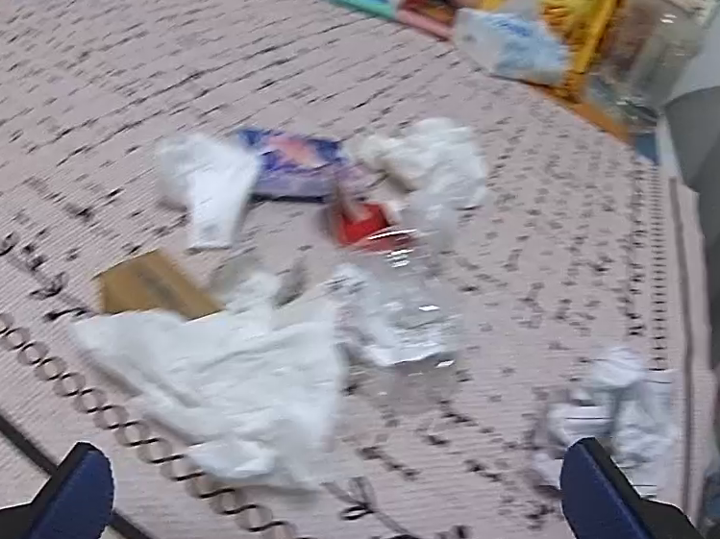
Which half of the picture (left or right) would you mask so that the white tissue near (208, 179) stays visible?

right

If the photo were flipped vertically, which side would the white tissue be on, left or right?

left

